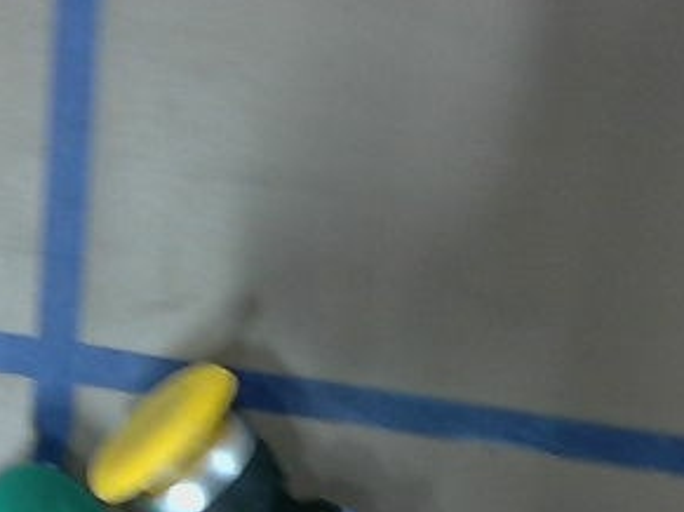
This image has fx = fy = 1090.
The photo places the surface at x=574, y=461 at a depth of 26.3 centimeters.
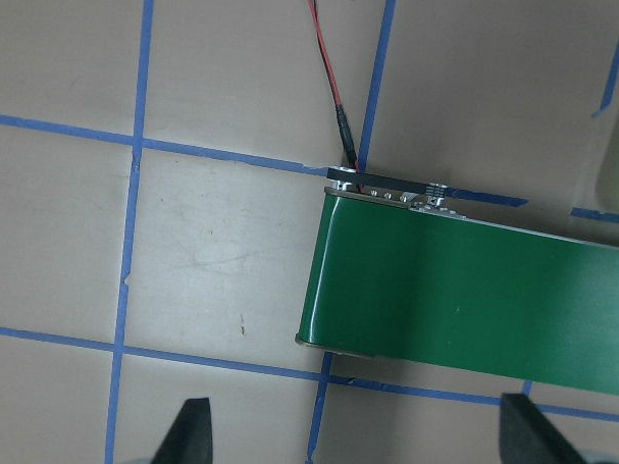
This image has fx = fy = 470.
The photo places the surface at x=524, y=137 at a depth of 50.3 centimeters.
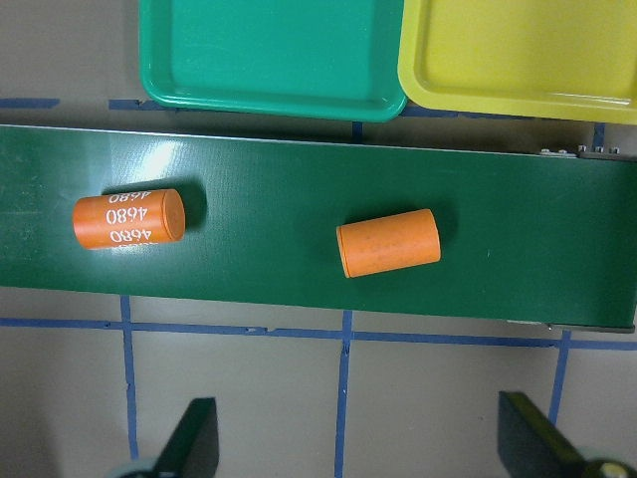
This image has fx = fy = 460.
The photo places the surface at x=79, y=187 at a depth of 41.6 centimeters.
